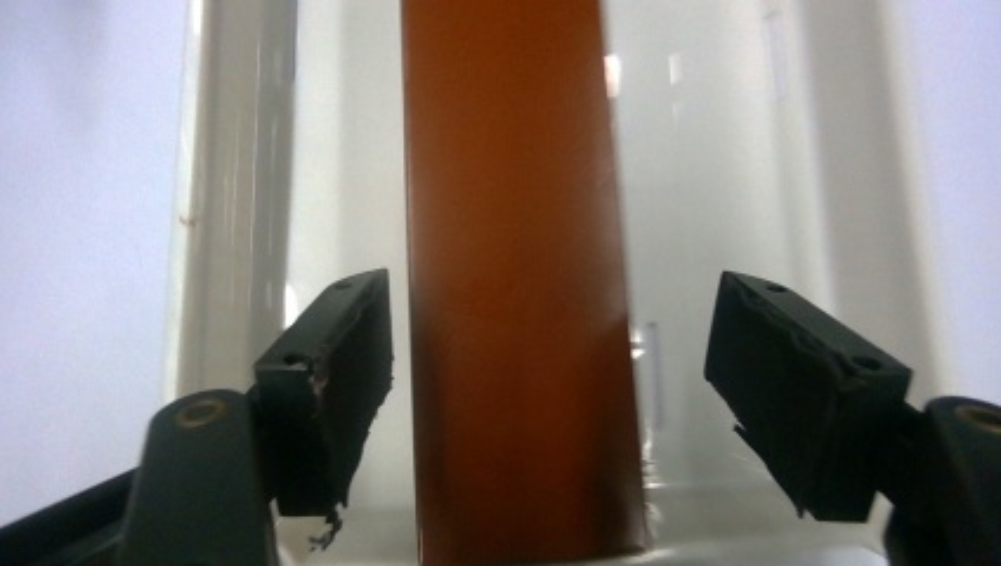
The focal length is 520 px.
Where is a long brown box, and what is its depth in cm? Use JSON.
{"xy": [530, 482], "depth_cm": 10.3}
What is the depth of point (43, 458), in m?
0.148
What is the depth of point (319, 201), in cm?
16.3
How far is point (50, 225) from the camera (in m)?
0.156
